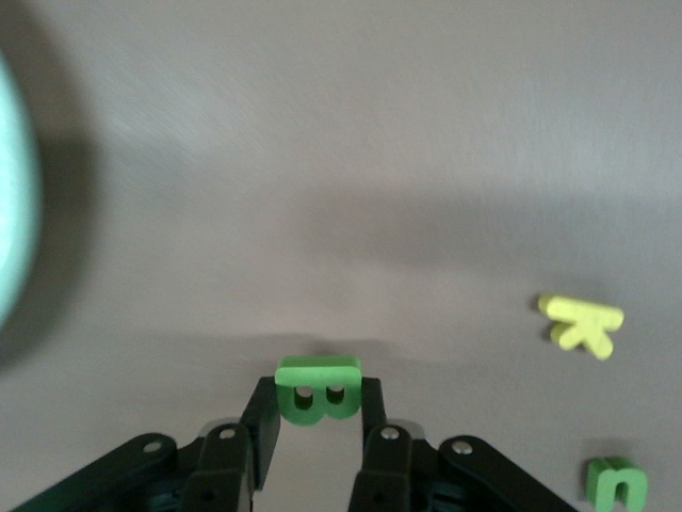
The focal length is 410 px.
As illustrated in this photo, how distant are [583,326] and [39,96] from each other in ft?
0.770

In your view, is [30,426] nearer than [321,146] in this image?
No

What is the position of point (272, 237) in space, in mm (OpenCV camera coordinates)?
(-30, -9, 169)

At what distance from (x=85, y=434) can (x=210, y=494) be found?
139mm

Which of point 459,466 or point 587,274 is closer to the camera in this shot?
point 459,466

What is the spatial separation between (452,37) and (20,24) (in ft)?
0.521

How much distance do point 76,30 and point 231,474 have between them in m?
0.163

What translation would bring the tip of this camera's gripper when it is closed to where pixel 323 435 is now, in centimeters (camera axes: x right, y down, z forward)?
(0.1, 1.8, 2.5)

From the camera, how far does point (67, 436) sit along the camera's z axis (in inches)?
7.35

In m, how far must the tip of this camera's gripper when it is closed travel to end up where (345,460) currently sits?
0.043

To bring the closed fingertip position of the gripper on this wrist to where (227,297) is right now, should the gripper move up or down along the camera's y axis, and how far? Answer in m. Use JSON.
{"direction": "up", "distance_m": 0.047}

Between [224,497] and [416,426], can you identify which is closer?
[224,497]

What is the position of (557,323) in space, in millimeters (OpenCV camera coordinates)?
(93, 28, 179)

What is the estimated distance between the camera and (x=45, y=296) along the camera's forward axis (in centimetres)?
17.2

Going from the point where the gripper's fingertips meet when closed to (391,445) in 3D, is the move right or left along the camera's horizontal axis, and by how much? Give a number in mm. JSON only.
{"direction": "right", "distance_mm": 23}

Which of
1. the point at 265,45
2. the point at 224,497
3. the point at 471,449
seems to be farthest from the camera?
the point at 265,45

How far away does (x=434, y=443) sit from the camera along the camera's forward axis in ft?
0.625

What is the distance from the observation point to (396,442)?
0.114 m

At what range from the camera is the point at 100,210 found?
0.542 feet

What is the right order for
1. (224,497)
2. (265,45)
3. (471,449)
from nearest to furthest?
1. (224,497)
2. (471,449)
3. (265,45)

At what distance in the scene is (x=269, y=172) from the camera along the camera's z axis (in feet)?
0.537

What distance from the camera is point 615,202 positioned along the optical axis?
16.9 cm

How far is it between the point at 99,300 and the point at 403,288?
0.128 m

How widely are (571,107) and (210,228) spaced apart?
0.496 feet

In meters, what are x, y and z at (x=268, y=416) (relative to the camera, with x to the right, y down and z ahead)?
(-0.026, 0.052, 0.138)

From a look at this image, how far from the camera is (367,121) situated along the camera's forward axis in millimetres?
160

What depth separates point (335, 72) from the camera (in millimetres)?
156
